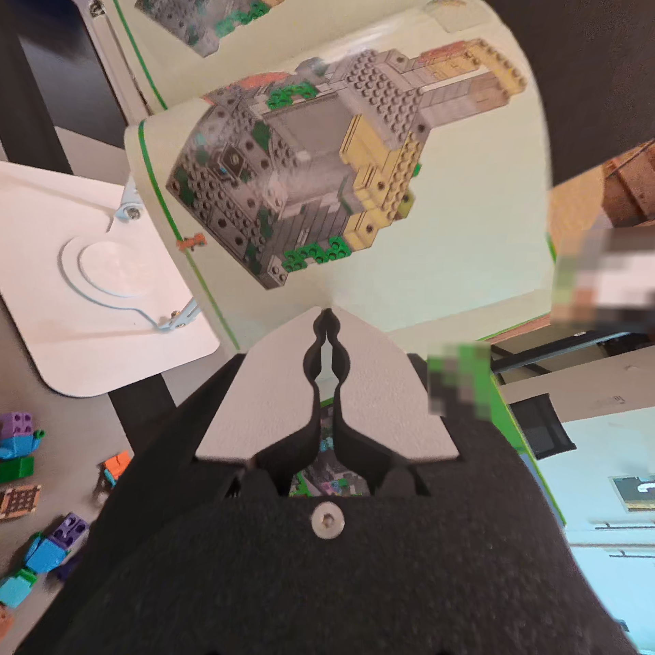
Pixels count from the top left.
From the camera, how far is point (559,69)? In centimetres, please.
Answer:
15.1cm
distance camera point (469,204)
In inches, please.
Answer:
5.1in
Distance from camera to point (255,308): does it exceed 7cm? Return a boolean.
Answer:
true
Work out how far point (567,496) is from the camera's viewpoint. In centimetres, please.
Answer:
356.9cm
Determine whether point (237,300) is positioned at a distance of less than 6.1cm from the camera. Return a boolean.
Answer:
false
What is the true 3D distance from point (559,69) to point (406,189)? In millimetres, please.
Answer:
121mm
